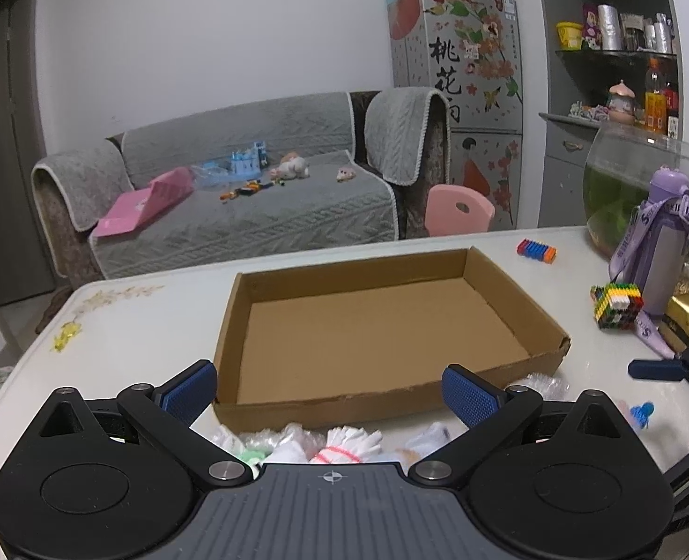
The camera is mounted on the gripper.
- The surface at 364,154 further away than the surface at 488,309?
a) Yes b) No
- a)
- What's the distance from my viewpoint to the surface at 271,427?
a) 25.0 cm b) 17.6 cm
- a)
- what's the real distance the surface at 271,427 to the surface at 64,241
a) 88.8 cm b) 200.8 cm c) 59.1 cm d) 133.5 cm
- d)
- Quick one: depth of the surface at 64,241?
a) 104.9 cm b) 227.2 cm
- a)
- Distance of the surface at 263,43 from the lens?
a) 141.2 cm b) 295.1 cm
- a)
- please estimate depth for the surface at 496,232
a) 62.7 cm b) 103.8 cm
- a)
- Could you check if the surface at 132,246 is closer to the camera than 300 cm?
a) No b) Yes
- b)
- Estimate, in the real 3D scene, the distance from the surface at 263,43 to the surface at 496,232.
a) 95.2 cm b) 234.0 cm c) 149.2 cm
- c)
